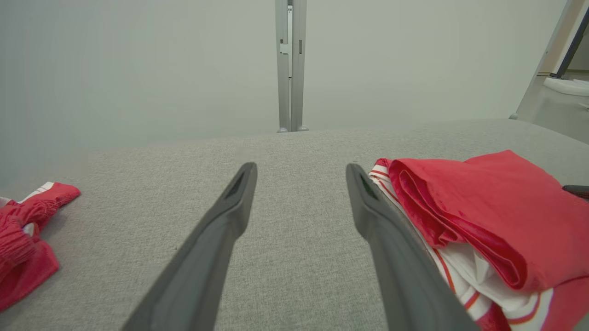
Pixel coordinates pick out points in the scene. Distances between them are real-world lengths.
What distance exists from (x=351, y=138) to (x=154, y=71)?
1.812 feet

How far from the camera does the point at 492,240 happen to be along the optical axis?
0.164 meters

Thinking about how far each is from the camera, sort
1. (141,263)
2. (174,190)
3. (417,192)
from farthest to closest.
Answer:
(174,190) > (417,192) > (141,263)

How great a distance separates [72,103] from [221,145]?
0.547m

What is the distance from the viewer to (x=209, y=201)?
0.829ft

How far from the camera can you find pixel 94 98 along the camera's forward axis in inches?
23.46

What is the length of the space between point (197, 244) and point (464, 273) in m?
0.215

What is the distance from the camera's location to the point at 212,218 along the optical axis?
0.242ft

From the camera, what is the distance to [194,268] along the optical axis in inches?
2.29

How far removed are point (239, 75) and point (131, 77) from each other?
0.287 metres

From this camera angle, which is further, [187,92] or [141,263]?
[187,92]

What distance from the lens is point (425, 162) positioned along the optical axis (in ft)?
0.778

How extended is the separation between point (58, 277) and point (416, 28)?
2.949 ft

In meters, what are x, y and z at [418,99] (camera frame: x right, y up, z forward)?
(0.447, 0.210, 0.793)

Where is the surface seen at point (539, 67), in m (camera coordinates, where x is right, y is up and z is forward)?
(0.956, 0.353, 0.816)

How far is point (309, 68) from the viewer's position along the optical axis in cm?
66.9

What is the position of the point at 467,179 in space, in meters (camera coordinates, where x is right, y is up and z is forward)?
(0.174, -0.022, 0.220)

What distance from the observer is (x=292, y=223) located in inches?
8.92

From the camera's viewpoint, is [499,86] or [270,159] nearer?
[270,159]

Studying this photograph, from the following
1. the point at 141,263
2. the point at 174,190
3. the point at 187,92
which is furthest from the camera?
the point at 187,92

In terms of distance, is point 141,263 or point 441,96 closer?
point 141,263

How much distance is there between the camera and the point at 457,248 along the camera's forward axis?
0.617 ft

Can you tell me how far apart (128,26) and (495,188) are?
2.519 feet
